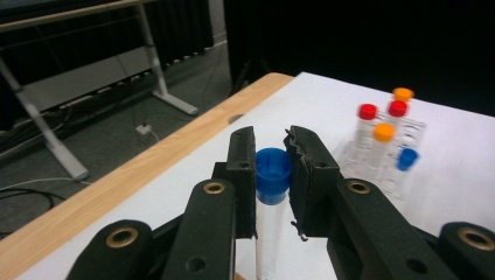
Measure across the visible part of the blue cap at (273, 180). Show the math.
Physical span: about 2.0 cm
Opposite edges: (273, 148), (273, 204)
Apparent span = 204 - 148 = 56 px
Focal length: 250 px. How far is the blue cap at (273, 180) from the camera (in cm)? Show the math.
Depth = focal length * physical span / apparent span = 250 * 2.0 / 56 = 8.9 cm
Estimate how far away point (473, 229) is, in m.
0.057
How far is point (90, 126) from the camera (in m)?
1.643
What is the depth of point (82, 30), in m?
1.598
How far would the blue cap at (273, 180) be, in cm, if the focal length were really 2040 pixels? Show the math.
Depth = focal length * physical span / apparent span = 2040 * 2.0 / 56 = 72.9 cm
